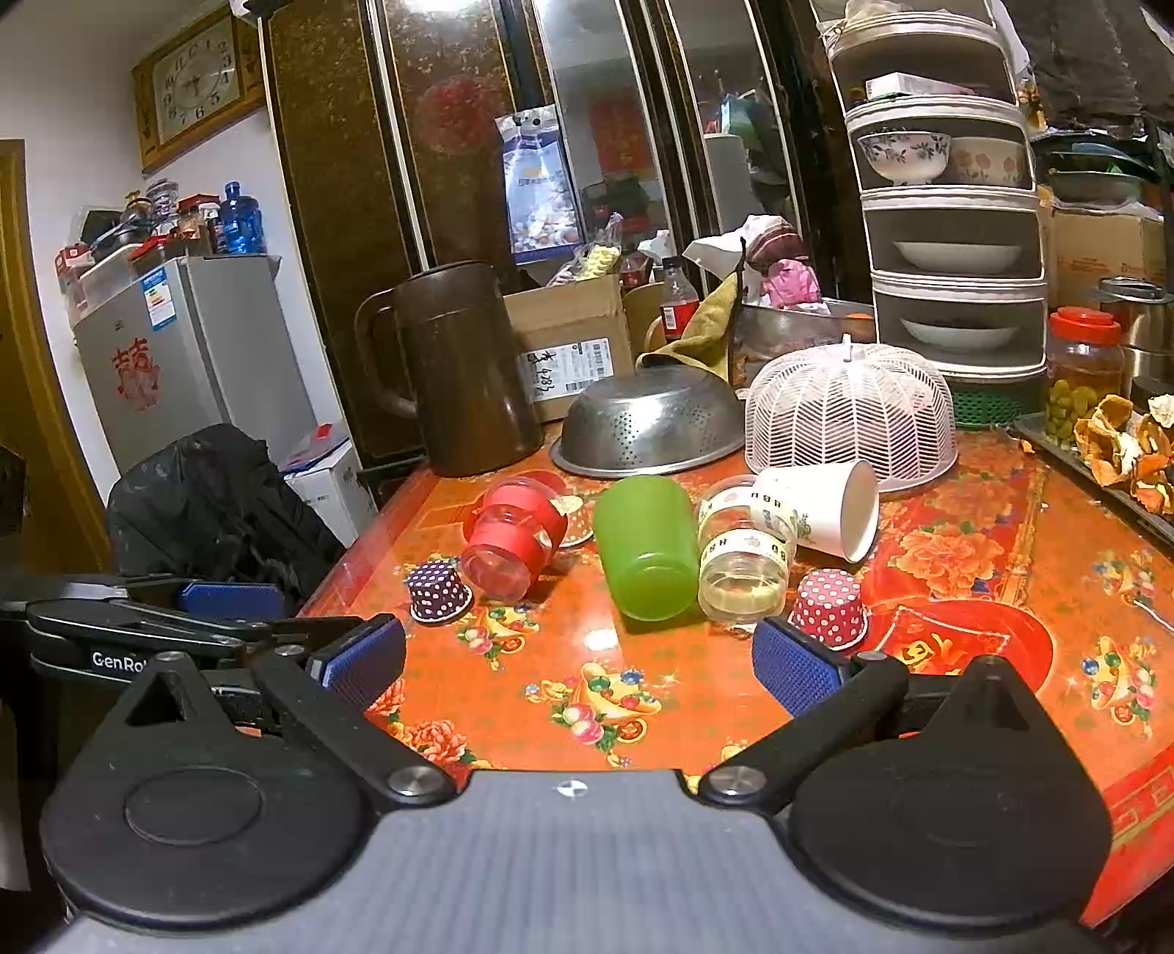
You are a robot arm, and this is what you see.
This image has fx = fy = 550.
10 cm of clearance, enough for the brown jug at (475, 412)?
No.

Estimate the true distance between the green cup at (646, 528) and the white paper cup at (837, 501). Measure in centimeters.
Approx. 12.2 cm.

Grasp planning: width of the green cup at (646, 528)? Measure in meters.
Approx. 0.062 m.

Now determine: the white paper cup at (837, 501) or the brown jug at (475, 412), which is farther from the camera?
The brown jug.

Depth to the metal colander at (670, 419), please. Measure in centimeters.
Approx. 56.6 cm.

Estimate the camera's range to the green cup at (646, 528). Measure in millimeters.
Approx. 335 mm.

